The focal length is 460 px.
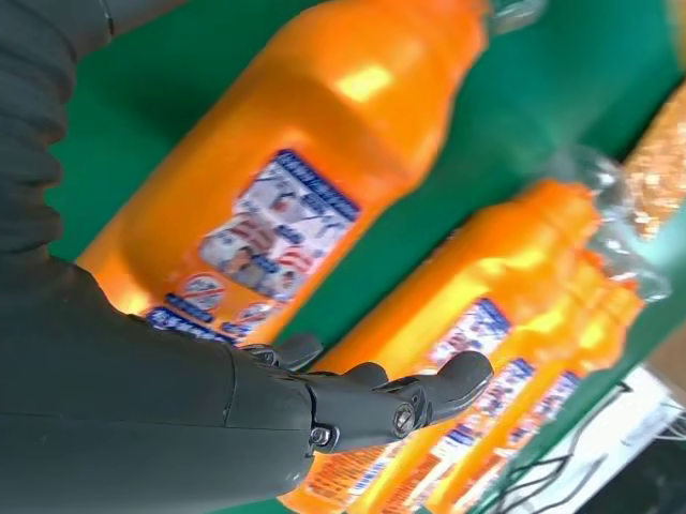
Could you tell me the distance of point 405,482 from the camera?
0.370 m

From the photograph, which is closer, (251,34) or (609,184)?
(251,34)

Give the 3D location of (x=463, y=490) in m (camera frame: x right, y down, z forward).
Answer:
(0.112, 0.217, 0.416)

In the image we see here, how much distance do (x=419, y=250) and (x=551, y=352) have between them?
0.483 feet

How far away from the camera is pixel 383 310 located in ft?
0.977

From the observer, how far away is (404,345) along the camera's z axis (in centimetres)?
28.6

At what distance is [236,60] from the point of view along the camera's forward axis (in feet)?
0.632

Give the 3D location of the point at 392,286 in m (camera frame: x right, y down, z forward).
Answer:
(0.033, 0.019, 0.302)

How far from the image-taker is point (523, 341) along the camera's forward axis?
0.331 metres

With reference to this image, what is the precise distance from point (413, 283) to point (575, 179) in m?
0.134

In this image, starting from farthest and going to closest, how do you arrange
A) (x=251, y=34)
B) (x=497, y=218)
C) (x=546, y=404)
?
(x=546, y=404) → (x=497, y=218) → (x=251, y=34)

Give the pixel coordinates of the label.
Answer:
(271,230)

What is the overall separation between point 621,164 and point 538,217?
115mm

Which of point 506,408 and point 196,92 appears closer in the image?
point 196,92

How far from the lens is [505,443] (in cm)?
40.4

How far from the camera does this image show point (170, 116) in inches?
7.67

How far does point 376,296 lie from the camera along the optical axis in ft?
0.987

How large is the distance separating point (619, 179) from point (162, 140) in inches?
11.42
